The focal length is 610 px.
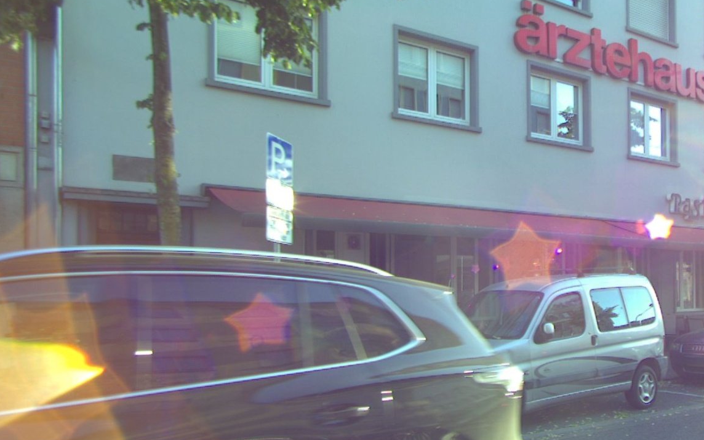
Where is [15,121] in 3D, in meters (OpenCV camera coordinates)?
(-4.38, -1.21, 8.75)

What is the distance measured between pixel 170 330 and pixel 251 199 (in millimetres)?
6397

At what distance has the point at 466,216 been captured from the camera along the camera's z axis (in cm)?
1041

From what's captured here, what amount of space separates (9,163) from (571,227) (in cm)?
891

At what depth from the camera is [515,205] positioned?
12565 millimetres

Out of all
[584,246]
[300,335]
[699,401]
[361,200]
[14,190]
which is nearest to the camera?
[300,335]

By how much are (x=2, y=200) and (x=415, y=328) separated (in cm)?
755

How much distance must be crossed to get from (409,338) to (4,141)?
772 cm

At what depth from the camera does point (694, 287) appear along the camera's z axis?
53.1 feet

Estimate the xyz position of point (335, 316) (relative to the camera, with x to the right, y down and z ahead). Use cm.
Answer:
(-9, 53, 344)

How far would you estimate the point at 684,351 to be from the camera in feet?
31.3

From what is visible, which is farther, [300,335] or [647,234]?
[647,234]

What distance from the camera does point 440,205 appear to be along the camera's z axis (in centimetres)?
1126

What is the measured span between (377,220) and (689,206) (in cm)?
1095

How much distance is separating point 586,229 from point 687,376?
311 centimetres

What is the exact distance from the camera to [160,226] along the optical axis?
20.0 feet

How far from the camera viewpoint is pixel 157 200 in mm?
6113

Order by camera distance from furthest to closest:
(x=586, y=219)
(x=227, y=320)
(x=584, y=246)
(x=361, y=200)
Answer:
(x=584, y=246)
(x=586, y=219)
(x=361, y=200)
(x=227, y=320)

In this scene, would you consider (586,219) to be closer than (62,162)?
No

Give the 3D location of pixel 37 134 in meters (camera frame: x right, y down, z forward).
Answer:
(-4.17, -1.07, 8.86)

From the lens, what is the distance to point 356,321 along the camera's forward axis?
13.3 ft

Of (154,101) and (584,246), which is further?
(584,246)

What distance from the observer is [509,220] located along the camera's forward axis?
1064 cm
